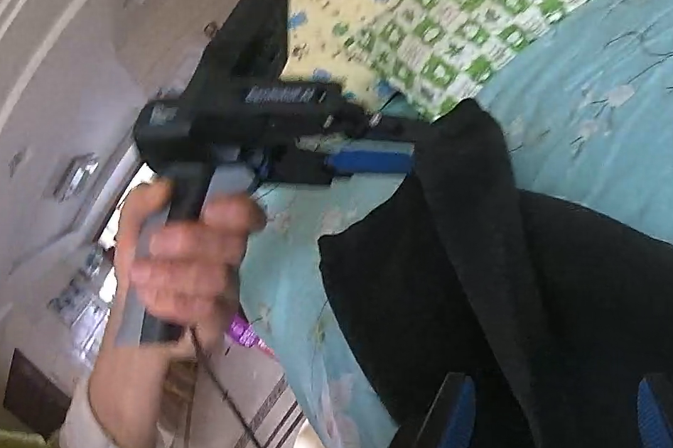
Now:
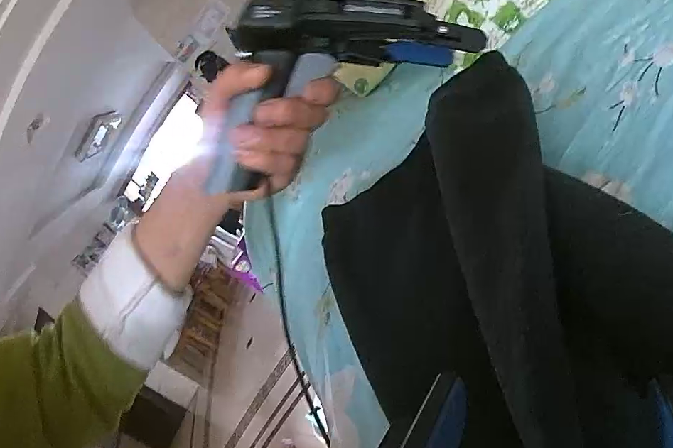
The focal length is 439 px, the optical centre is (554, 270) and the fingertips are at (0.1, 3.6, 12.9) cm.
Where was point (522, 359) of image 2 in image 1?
[515, 345]
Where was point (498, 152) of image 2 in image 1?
[479, 179]
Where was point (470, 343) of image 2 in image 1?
[467, 339]
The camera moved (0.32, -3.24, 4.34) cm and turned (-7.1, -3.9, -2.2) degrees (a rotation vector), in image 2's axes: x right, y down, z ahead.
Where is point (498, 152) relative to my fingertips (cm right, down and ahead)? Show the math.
In image 1: (479, 179)
Lens distortion: small
With the camera's turn undone = (479, 179) rotated by (7.1, 3.9, 2.2) degrees = (512, 119)
Shift in y = 119 - 152 = -33 px
Pixels from centre = 119 - 270 = -151 px
Depth = (focal length × move down - pixels from centre × move ahead) / shift = (439 × (-3.24) - (-151) × 4.34) / (-33) = (-1422.36 - (-655.34)) / (-33) = -767.02 / (-33) = 23.2 cm
Right of the camera ≈ -3.0 cm
Down from the camera ≈ -6.4 cm
Offset = (right, down, depth) - fingertips = (-3.0, -6.4, 23.2) - (0.1, 3.6, 12.9) = (-3.1, -10.0, 10.3) cm
Between the fingers? no
